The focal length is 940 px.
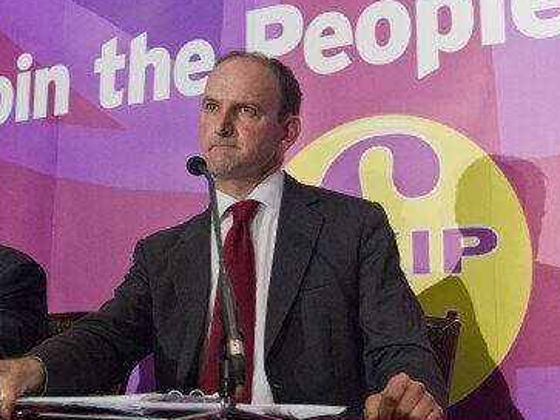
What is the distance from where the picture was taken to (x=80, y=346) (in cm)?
179

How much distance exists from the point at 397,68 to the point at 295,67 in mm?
336

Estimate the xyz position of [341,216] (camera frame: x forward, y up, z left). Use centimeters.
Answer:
(206, -2, -13)

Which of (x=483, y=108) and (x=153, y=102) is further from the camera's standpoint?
(x=153, y=102)

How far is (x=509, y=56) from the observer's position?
2.58 meters

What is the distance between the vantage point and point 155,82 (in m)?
3.18

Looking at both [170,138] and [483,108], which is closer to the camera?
[483,108]

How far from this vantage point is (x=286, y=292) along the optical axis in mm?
1968

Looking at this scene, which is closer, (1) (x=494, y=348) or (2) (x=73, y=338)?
(2) (x=73, y=338)

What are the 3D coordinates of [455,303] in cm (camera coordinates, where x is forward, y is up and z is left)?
(253, -25, -46)

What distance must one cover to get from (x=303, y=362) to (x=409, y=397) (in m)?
0.63

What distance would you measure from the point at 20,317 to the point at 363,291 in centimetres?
95

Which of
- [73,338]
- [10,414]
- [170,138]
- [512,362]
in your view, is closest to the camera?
[10,414]

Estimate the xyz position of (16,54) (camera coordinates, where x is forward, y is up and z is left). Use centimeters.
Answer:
(358, 60, 102)

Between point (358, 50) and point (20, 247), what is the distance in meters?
1.46

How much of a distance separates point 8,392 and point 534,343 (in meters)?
1.44

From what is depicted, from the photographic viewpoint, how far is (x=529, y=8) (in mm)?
2568

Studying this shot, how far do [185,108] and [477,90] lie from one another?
0.98m

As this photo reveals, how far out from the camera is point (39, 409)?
1.40 meters

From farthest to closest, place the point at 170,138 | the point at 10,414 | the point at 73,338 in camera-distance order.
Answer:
the point at 170,138 > the point at 73,338 > the point at 10,414

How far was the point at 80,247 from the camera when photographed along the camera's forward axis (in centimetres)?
327

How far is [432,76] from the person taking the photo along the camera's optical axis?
2677mm

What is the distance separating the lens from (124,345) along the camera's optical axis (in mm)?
1957
